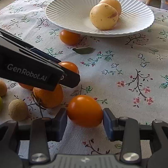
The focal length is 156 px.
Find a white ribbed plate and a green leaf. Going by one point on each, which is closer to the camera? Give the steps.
White ribbed plate: at (65, 17), depth ~ 29.1 cm
Green leaf: at (84, 50), depth ~ 26.3 cm
Compare the depths: 26.3 < 29.1
Closer: green leaf
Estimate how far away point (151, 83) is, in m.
0.20
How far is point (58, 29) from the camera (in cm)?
31.4
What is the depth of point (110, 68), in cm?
22.5
